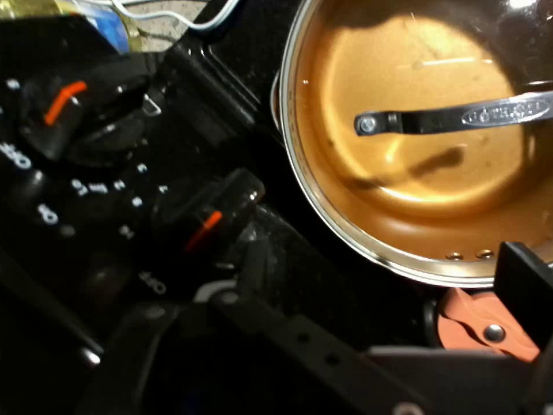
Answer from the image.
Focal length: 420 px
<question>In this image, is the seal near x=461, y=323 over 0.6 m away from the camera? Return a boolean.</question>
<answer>False</answer>
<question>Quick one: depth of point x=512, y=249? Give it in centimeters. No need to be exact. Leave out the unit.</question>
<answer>14</answer>
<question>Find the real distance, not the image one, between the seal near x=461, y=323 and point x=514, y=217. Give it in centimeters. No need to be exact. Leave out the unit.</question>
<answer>9</answer>
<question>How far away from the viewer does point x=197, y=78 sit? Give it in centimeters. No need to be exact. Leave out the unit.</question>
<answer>39</answer>
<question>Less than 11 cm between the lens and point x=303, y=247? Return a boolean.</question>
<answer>False</answer>
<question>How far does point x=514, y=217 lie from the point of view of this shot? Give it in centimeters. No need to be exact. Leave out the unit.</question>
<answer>30</answer>
